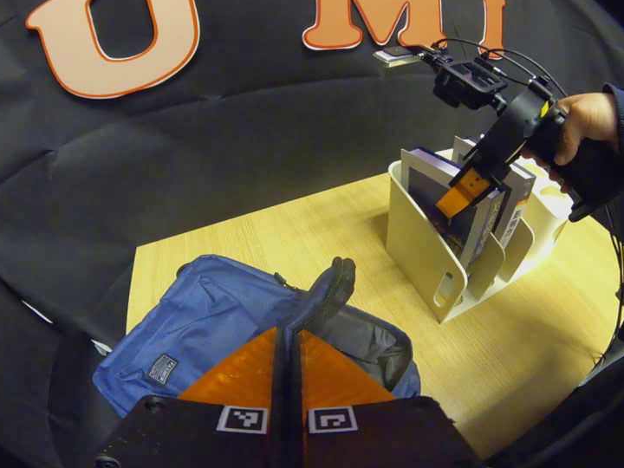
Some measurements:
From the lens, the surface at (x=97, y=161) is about 0.40 meters away.
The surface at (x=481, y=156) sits 0.23 meters from the camera.
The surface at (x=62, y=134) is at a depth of 0.32 meters.
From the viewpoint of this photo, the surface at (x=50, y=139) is 0.31 meters away.
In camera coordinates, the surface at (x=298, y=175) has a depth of 0.62 meters.
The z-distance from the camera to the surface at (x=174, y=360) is 0.28 meters.
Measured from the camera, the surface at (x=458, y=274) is 0.33 meters away.
